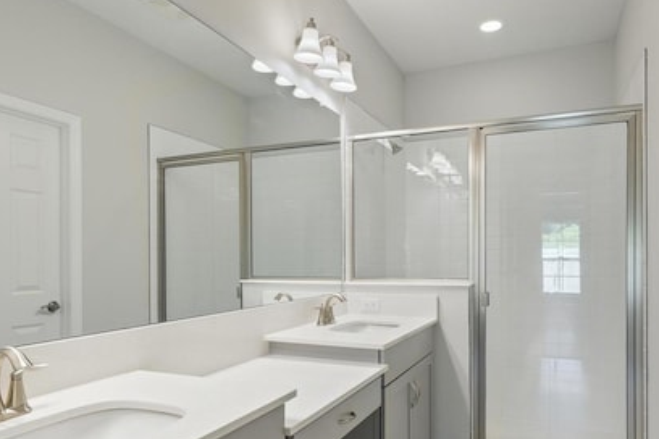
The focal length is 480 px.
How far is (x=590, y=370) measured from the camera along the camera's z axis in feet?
7.92

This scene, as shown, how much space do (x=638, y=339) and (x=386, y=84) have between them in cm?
237

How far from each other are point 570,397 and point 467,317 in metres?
0.72

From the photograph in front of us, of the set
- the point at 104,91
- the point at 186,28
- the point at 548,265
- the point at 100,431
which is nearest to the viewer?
the point at 100,431

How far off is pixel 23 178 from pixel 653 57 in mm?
2337

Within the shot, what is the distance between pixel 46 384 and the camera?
113 cm

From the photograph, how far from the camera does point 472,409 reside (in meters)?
2.47

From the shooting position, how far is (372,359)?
1.84 meters

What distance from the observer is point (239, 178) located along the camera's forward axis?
1.95 m

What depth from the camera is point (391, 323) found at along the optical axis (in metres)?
2.45

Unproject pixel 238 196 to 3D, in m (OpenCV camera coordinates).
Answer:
(-0.36, -0.09, 1.94)

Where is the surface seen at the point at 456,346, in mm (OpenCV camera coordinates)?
(679, 683, 2484)

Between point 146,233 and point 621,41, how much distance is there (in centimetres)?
311

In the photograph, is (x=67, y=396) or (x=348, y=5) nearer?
(x=67, y=396)

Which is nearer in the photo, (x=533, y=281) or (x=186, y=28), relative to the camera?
(x=186, y=28)

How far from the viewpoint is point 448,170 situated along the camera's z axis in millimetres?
2868

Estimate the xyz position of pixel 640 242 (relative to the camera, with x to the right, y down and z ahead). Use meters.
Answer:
(1.51, 0.12, 2.26)

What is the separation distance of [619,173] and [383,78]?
1.78 metres

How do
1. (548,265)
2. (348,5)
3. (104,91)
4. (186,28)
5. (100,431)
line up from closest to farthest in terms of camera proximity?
(100,431) < (104,91) < (186,28) < (548,265) < (348,5)

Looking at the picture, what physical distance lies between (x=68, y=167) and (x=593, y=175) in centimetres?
236

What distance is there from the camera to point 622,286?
2.35 meters

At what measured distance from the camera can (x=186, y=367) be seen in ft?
5.15

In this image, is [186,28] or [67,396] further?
[186,28]
